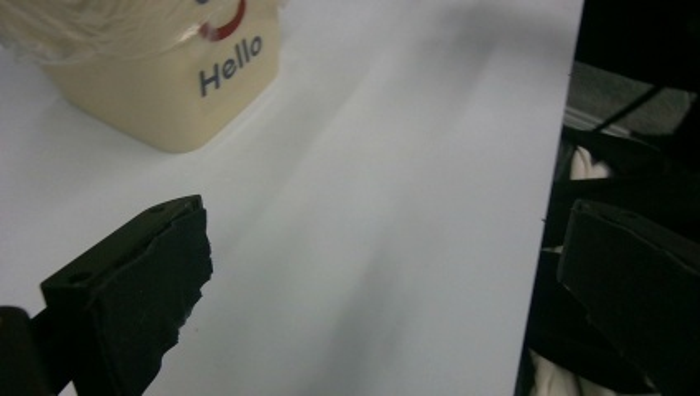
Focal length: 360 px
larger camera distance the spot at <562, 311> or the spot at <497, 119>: the spot at <497, 119>
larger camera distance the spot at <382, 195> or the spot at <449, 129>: the spot at <449, 129>
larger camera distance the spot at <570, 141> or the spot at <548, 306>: the spot at <570, 141>
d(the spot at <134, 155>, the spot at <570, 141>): 41.7 cm
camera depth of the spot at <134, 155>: 27.1 cm
